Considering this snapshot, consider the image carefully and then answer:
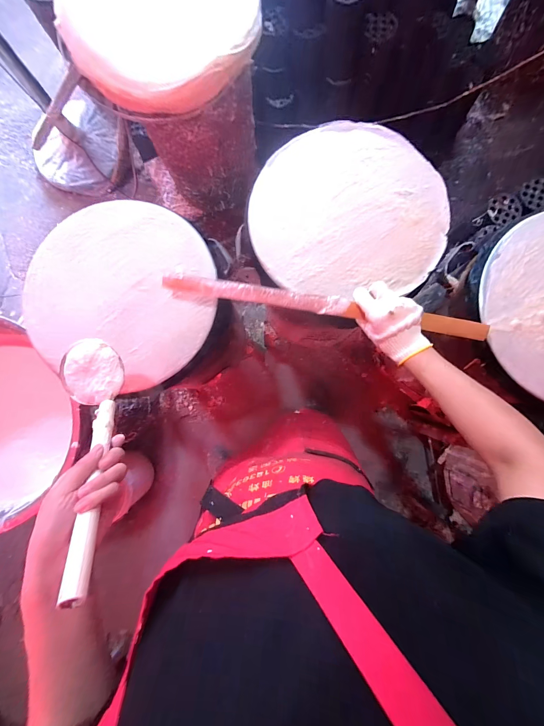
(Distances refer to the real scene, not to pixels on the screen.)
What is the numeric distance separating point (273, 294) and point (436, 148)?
134.6 centimetres

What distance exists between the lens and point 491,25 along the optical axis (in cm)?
139.4

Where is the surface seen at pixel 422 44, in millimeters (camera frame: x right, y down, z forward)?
(491, -1035, 914)

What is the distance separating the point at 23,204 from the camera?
1410 millimetres

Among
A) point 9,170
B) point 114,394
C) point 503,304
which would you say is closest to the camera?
point 114,394

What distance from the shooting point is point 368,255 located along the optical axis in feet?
1.733

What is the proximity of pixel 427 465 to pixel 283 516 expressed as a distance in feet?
4.122

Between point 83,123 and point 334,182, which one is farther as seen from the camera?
point 83,123

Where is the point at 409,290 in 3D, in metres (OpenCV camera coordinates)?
(0.259, -0.137, 0.529)

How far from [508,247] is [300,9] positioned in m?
0.913

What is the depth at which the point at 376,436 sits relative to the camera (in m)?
1.342

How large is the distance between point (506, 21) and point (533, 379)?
5.683 ft

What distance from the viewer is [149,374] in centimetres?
52.6

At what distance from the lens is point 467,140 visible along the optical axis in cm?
135.9

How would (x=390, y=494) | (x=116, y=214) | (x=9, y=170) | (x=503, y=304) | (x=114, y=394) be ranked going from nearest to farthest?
(x=114, y=394), (x=503, y=304), (x=116, y=214), (x=390, y=494), (x=9, y=170)

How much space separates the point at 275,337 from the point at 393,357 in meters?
0.741

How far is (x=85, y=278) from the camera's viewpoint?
55.0 centimetres

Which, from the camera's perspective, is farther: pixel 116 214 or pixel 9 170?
pixel 9 170

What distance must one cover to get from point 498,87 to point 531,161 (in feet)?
1.227

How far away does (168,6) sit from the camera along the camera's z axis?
55.1 cm

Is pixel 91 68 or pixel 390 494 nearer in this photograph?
pixel 91 68

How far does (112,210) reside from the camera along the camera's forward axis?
0.559m

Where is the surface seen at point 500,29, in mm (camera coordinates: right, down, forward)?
(1006, -1467, 1237)
